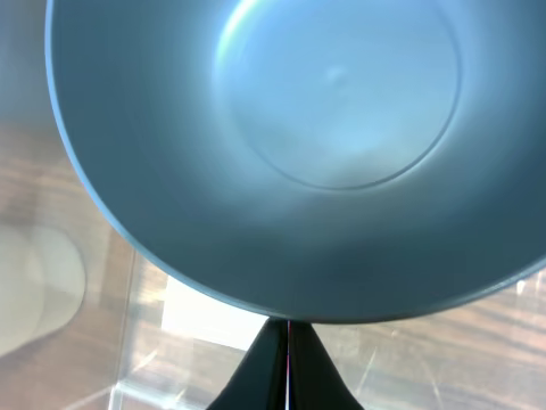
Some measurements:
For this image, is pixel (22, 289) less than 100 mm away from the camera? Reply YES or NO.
NO
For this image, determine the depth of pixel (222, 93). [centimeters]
16.1 cm
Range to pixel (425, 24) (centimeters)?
14.6 cm
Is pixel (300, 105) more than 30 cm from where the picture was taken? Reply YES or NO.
NO
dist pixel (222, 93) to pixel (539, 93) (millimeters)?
117 mm
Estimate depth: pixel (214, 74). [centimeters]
16.0 cm
